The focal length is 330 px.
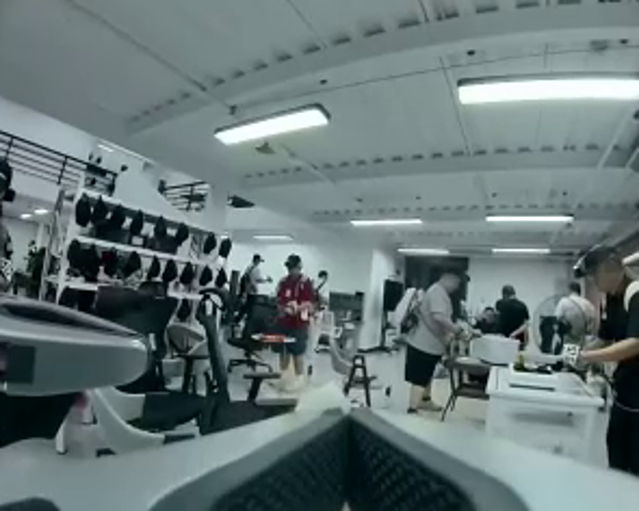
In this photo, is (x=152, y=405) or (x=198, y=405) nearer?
(x=152, y=405)

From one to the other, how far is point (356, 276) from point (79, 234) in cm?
360.0

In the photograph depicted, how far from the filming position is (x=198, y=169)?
4.511m

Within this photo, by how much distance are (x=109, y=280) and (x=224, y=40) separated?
241.8 centimetres

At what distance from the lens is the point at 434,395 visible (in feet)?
13.213

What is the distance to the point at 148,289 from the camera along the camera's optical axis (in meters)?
2.998

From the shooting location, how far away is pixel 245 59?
2.307 meters

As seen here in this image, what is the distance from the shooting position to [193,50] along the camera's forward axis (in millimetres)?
2234

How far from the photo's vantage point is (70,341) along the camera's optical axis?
0.448 ft

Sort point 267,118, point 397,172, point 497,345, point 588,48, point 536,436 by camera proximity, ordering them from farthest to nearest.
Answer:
point 397,172 > point 497,345 > point 267,118 > point 588,48 > point 536,436

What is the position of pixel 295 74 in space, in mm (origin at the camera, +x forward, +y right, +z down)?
(2186, -189, -1307)

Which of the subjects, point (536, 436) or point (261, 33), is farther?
point (261, 33)

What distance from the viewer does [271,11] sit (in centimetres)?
179.9

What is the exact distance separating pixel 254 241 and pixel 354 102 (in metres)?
3.543

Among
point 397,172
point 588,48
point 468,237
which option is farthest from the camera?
point 468,237

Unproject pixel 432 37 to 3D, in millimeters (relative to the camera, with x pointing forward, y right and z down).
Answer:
(1657, 650, -1305)

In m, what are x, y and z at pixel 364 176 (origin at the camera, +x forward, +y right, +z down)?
(3.999, 0.565, -0.998)

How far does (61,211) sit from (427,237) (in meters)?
4.873

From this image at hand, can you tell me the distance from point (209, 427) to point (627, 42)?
3381 mm

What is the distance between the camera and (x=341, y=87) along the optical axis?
2.534 m

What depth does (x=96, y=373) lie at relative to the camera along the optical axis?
0.476ft

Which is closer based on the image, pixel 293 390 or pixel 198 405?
pixel 198 405

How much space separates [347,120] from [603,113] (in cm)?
236.0
